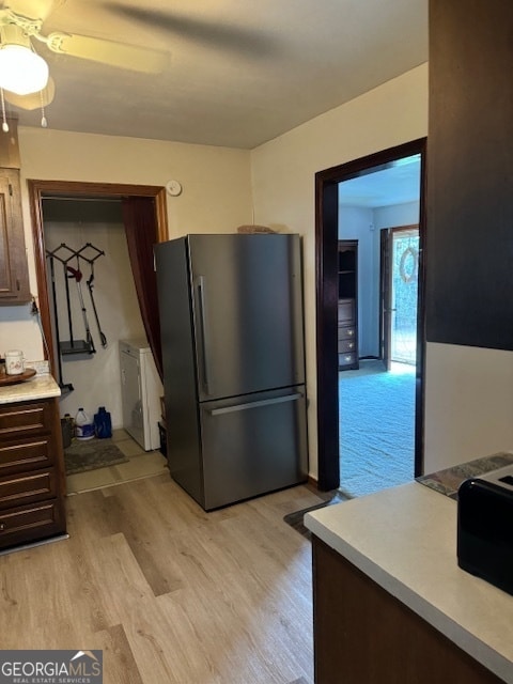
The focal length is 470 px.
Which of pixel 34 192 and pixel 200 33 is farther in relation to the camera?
pixel 34 192

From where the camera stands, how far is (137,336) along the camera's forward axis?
4.72m

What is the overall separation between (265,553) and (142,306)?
2.10 meters

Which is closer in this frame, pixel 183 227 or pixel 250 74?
pixel 250 74

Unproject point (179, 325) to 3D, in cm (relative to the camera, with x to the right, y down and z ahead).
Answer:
(-50, -11, 300)

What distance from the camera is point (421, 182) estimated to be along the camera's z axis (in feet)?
7.39

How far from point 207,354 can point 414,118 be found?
1.67 metres

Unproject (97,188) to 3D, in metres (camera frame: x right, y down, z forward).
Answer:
(-1.07, -1.03, 3.15)

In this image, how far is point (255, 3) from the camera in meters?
1.67

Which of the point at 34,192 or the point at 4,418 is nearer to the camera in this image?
the point at 4,418

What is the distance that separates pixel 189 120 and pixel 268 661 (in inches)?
113

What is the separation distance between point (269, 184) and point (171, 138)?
77 centimetres

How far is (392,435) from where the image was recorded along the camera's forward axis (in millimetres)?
4211

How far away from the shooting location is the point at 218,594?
2.21 metres

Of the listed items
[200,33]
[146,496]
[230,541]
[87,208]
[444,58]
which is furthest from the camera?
[87,208]

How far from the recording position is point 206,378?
287 cm

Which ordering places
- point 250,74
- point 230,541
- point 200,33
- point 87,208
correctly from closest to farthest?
point 200,33 → point 250,74 → point 230,541 → point 87,208

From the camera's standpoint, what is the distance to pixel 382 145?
2.50m

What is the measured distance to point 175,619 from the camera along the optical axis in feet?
6.73

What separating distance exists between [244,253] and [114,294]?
2.20m

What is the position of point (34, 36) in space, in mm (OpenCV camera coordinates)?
(-819, -1127, 1729)

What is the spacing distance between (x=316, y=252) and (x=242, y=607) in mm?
2051

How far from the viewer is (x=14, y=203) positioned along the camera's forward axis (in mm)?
2789
